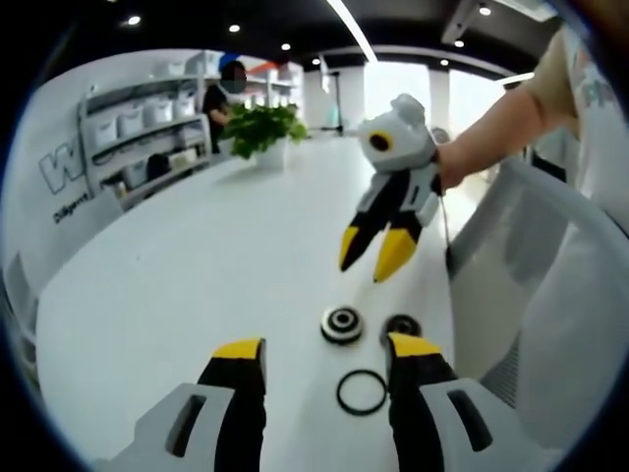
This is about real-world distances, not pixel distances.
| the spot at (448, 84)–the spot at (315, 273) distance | 218.5 inches. |
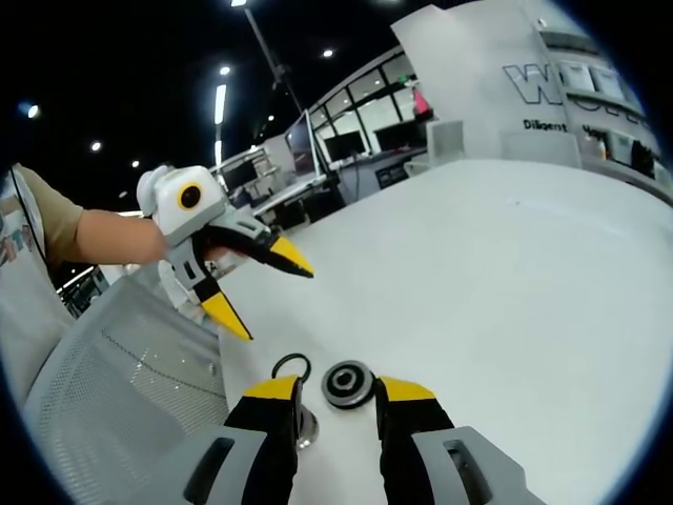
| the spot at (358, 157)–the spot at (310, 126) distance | 80.1 inches. |
